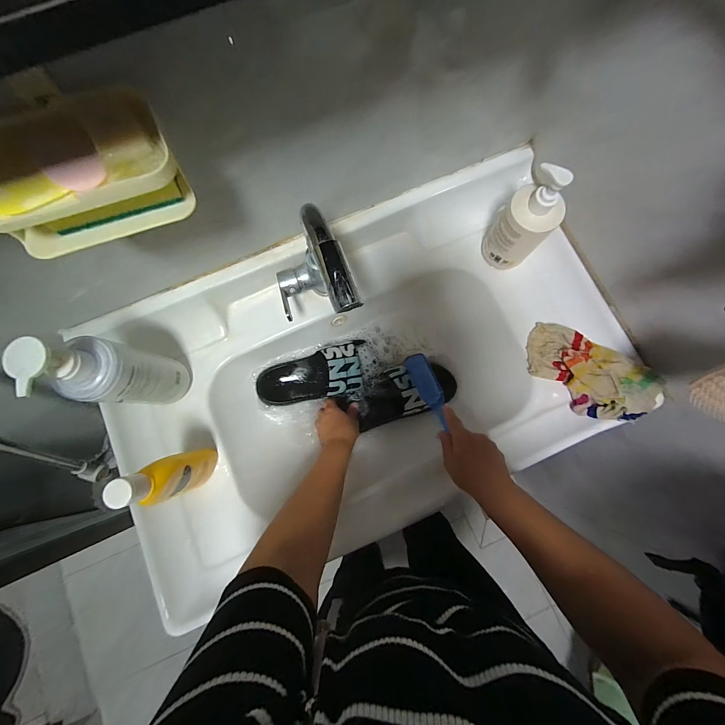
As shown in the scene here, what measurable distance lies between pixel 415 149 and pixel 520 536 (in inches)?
23.54

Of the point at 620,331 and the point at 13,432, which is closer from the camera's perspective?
the point at 620,331

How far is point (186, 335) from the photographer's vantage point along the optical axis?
53.9 cm

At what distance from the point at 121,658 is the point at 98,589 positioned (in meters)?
0.267

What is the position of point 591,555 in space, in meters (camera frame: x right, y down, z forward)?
(0.240, 0.203, 0.332)

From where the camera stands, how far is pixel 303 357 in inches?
25.30

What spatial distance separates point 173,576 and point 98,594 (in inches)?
47.56

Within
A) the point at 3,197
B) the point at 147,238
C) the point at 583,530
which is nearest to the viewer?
the point at 3,197

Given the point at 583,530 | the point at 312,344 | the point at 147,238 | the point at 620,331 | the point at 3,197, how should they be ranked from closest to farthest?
the point at 3,197, the point at 147,238, the point at 620,331, the point at 312,344, the point at 583,530

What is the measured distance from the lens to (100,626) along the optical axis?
122.1cm

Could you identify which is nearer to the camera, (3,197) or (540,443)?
(3,197)

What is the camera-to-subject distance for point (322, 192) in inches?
19.81

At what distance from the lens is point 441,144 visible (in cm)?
54.1

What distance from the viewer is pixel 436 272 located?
0.607m

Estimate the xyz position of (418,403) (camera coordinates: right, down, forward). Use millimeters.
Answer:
(100, 74, 569)

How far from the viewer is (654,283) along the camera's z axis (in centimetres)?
44.5

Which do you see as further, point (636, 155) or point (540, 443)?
point (540, 443)

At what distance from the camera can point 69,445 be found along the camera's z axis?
3.506 feet

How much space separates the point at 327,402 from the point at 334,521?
22.0cm

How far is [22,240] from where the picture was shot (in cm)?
24.8

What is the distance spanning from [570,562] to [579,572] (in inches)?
0.43

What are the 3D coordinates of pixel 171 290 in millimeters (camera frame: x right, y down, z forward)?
(-306, -115, 507)

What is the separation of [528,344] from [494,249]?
174 mm
